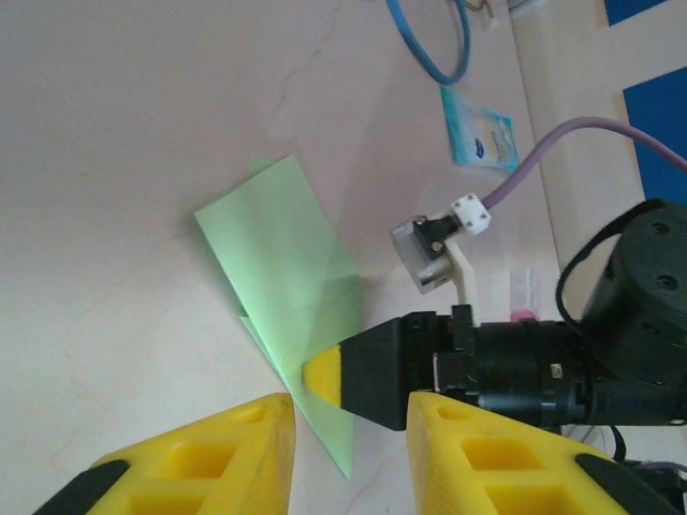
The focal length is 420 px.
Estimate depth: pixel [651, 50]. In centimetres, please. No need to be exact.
66 cm
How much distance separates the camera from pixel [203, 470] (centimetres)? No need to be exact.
7 cm
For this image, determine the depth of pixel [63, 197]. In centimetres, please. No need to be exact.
18 cm
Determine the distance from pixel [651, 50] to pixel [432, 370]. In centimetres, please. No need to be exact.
73 cm
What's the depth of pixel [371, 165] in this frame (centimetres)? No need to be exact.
35 cm
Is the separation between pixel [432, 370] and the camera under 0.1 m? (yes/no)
no
